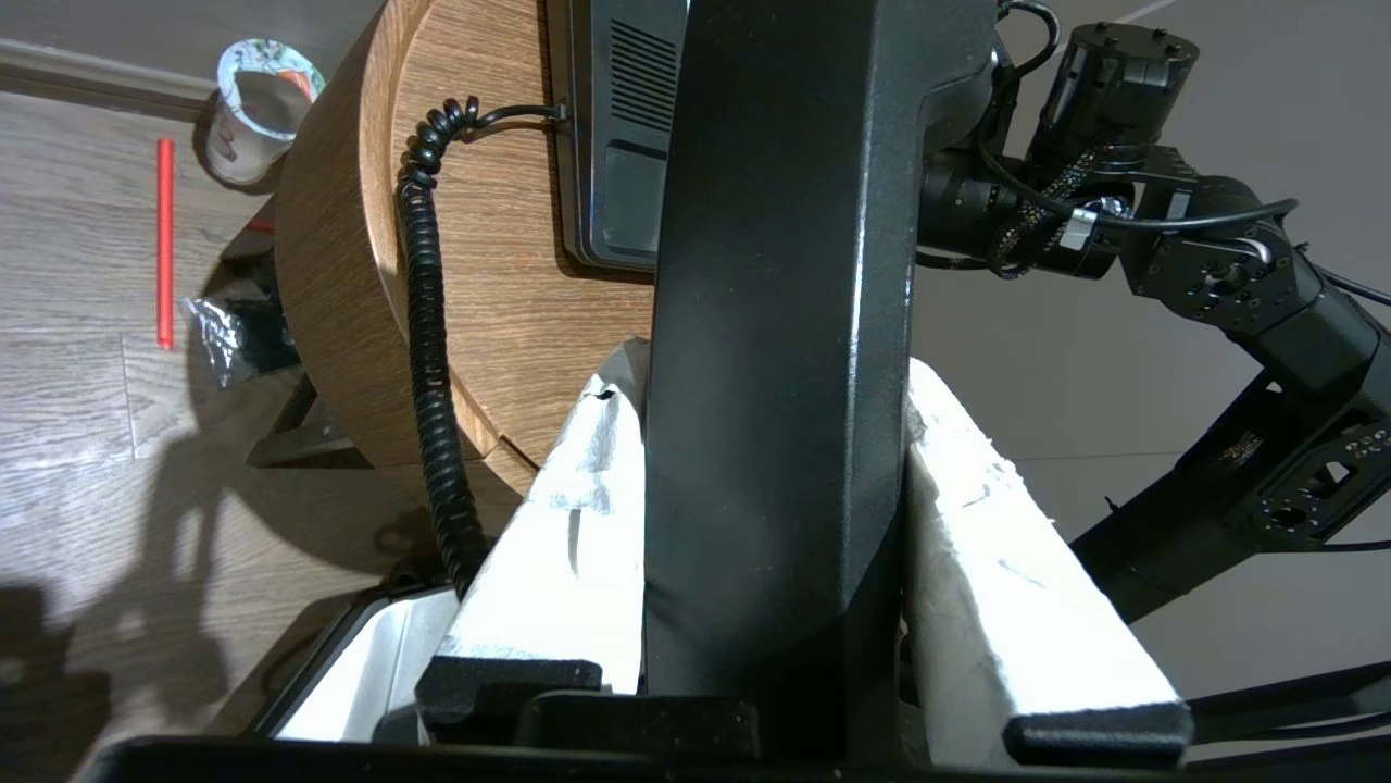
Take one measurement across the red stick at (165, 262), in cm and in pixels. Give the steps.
Physical size ≈ 23.4 cm
Opposite edges: (165, 139), (165, 348)
Size in the image = 348 - 139 = 209 px
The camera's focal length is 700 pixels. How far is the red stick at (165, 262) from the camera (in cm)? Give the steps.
Distance from the camera = focal length * physical size / size in the image = 700 * 23.4 / 209 = 78.4 cm
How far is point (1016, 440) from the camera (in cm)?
93.4
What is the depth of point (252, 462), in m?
0.769
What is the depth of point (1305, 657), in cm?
69.7
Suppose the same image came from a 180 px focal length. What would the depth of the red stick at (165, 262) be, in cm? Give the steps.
Distance from the camera = focal length * physical size / size in the image = 180 * 23.4 / 209 = 20.2 cm
